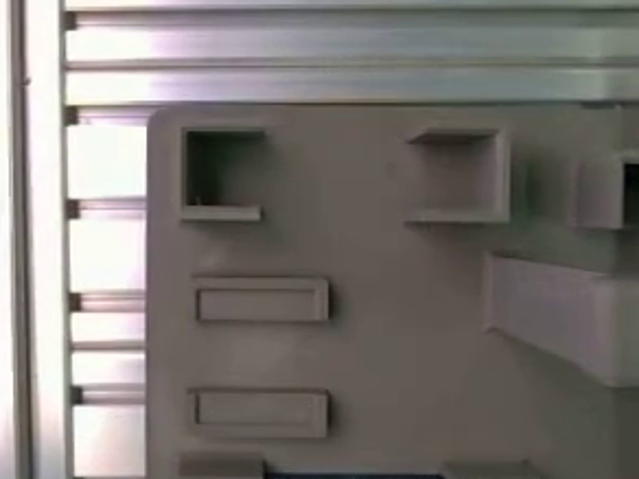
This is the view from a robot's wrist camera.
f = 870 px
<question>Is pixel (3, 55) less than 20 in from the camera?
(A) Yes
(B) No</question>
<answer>(A)</answer>
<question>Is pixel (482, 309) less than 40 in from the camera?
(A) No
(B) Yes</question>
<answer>(B)</answer>
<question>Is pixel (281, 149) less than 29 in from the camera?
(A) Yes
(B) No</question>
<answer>(A)</answer>
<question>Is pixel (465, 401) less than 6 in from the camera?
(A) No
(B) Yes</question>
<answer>(A)</answer>
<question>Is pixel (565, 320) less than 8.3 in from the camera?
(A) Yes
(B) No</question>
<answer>(B)</answer>
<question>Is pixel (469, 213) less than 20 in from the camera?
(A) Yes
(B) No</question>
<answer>(A)</answer>
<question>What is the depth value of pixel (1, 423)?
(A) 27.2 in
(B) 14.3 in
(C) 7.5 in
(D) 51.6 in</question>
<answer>(B)</answer>
